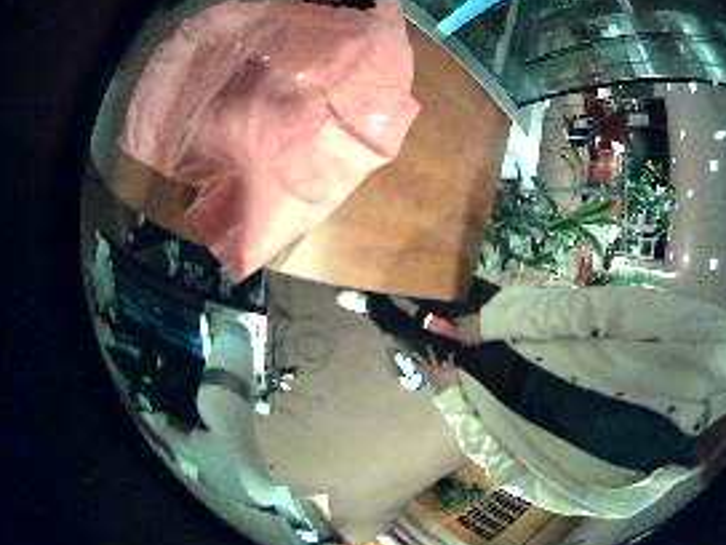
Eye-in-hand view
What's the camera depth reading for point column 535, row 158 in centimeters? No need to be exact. 78 cm
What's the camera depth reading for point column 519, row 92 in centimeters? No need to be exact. 58 cm
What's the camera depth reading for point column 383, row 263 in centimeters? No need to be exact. 40 cm
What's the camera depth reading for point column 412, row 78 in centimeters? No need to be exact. 29 cm
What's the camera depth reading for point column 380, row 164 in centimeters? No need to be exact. 32 cm
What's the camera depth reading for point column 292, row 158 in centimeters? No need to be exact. 30 cm
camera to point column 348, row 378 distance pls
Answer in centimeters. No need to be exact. 137 cm
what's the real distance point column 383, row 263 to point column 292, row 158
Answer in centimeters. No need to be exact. 25 cm
